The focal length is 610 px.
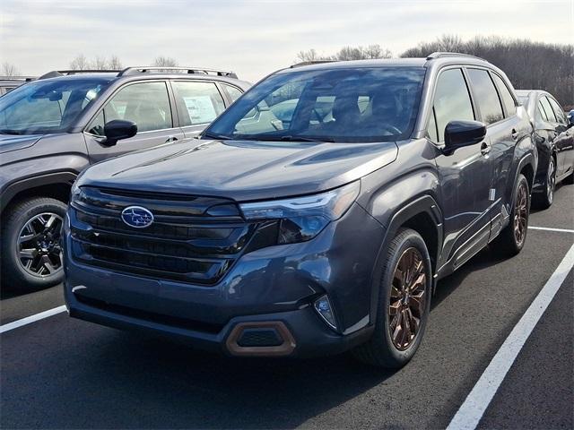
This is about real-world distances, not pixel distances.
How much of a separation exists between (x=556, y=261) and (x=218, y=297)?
415cm

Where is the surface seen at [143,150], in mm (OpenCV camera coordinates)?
(-954, -427, 4098)

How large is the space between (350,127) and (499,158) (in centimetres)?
163

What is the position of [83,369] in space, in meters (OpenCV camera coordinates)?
(-1.22, 0.93, 3.70)

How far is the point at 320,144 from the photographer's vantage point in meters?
3.85

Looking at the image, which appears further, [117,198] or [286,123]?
[286,123]

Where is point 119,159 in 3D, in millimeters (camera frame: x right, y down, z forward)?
(-1030, -340, 3787)

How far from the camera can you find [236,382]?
350 centimetres

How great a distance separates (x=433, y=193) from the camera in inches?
150

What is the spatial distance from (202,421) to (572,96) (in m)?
86.4

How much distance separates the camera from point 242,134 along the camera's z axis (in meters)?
4.39

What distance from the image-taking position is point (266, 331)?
9.55ft

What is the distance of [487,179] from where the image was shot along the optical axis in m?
4.73

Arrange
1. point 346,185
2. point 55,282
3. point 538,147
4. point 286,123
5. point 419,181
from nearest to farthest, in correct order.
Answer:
point 346,185 < point 419,181 < point 286,123 < point 55,282 < point 538,147

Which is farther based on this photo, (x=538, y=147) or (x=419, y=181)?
(x=538, y=147)

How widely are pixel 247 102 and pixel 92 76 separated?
2.24 metres

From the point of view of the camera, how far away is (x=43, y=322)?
14.7 feet

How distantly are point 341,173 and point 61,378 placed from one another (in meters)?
2.03

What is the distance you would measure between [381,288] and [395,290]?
29 centimetres

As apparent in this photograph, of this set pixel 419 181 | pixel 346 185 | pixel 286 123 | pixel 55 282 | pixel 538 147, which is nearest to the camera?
pixel 346 185

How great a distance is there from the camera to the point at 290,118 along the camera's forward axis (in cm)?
438

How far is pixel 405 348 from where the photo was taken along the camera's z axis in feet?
11.8

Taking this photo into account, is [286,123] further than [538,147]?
No
